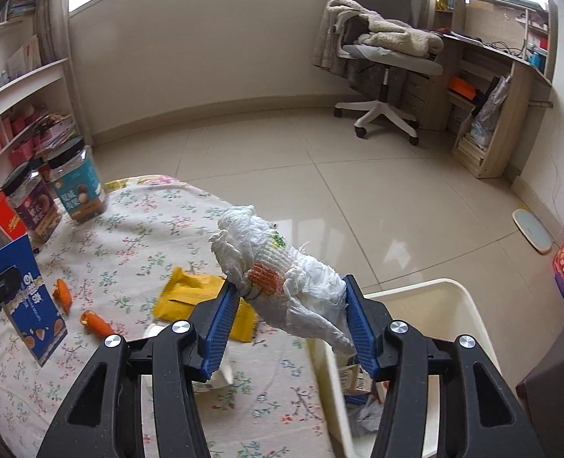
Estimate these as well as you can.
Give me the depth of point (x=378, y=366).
6.2 centimetres
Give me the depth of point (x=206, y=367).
6.5 centimetres
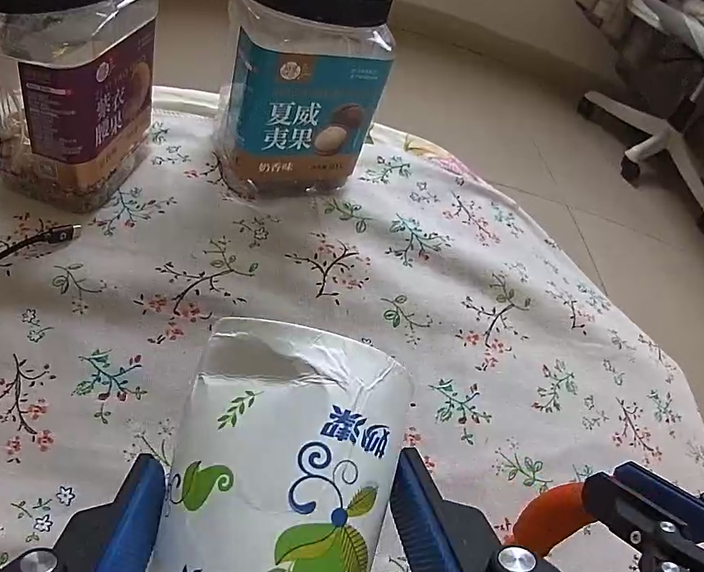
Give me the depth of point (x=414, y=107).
109.2 centimetres
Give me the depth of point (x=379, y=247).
35.1 centimetres
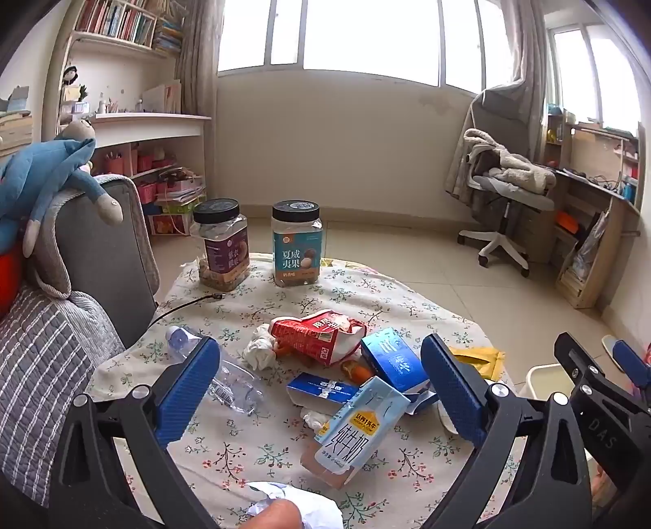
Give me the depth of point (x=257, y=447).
22.2 centimetres
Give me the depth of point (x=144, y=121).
74.3 centimetres
